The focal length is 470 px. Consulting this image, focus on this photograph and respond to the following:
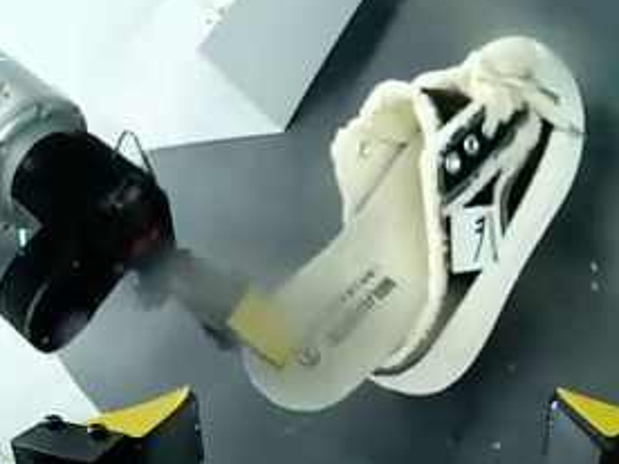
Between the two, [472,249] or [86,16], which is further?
[86,16]

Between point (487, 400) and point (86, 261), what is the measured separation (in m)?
0.231

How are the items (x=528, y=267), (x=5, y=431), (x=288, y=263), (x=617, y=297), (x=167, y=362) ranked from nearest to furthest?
(x=617, y=297) < (x=528, y=267) < (x=288, y=263) < (x=167, y=362) < (x=5, y=431)

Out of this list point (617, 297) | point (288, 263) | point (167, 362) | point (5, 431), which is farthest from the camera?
point (5, 431)

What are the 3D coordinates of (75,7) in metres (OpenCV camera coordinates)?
(-0.843, -0.766, 1.380)

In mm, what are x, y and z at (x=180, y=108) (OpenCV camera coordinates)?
(-169, -157, 585)

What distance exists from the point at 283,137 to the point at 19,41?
1.328 metres

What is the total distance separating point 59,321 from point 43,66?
1496 millimetres

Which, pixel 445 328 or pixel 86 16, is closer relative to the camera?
pixel 445 328

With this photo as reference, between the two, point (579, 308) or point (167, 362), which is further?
point (167, 362)

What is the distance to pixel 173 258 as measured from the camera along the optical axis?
250 mm

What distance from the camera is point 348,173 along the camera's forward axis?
0.279 m

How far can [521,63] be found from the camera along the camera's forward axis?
0.260 metres

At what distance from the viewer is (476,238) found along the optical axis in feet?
0.804

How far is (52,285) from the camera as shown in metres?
0.216

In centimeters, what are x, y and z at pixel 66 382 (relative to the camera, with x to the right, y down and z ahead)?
(-90.2, 53.3, 151.0)

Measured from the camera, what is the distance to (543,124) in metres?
0.256

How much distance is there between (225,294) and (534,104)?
0.670ft

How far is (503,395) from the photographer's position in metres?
0.239

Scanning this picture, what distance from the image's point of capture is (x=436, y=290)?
0.244 meters

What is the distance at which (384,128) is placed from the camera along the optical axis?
268 millimetres

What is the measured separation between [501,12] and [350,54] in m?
0.186

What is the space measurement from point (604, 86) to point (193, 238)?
0.446 metres
